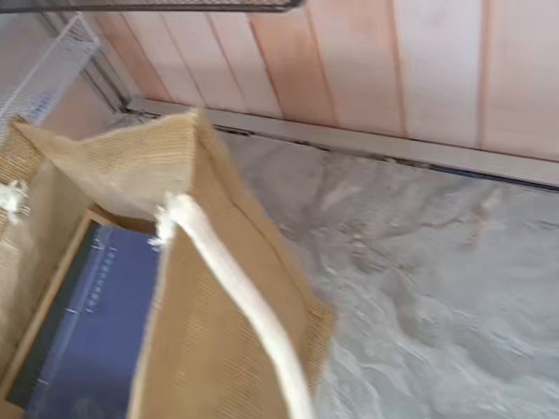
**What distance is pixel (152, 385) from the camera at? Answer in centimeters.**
about 19.3 cm

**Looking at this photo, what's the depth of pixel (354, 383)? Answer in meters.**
about 0.388 m

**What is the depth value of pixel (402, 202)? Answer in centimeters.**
about 45.6 cm

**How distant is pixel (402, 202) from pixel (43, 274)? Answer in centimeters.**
about 31.2 cm

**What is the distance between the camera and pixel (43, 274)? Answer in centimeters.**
about 31.5 cm

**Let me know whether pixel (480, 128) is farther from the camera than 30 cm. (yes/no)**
yes

